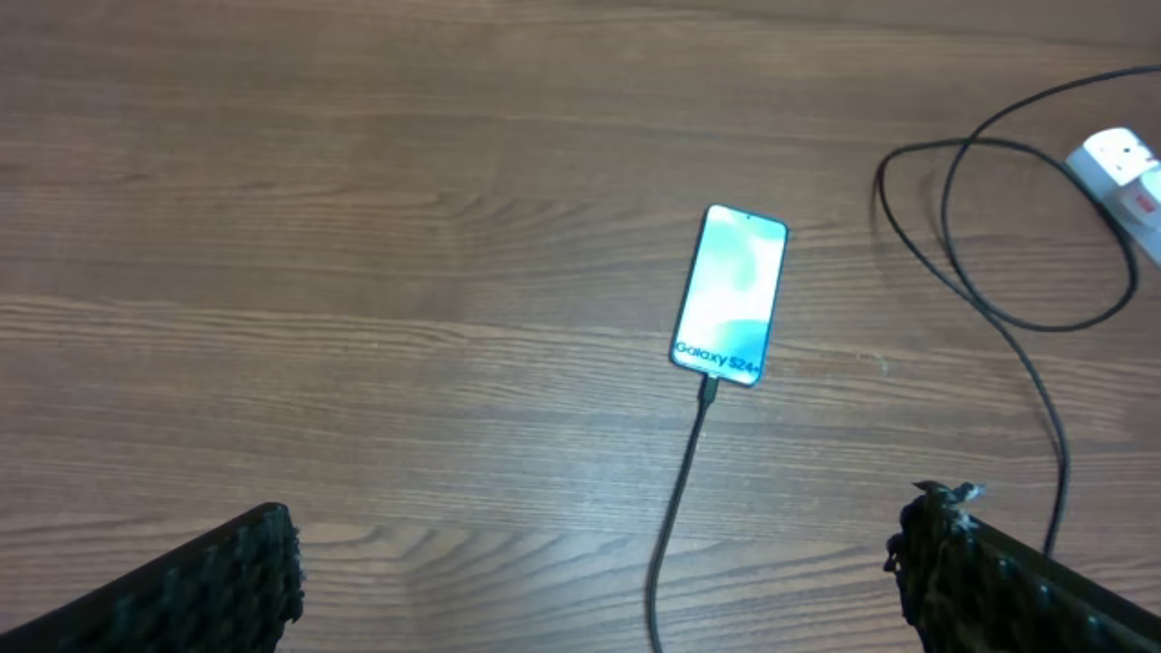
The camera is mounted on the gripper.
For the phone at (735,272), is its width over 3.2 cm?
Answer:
Yes
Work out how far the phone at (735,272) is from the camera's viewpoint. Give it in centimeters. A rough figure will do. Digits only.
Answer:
51
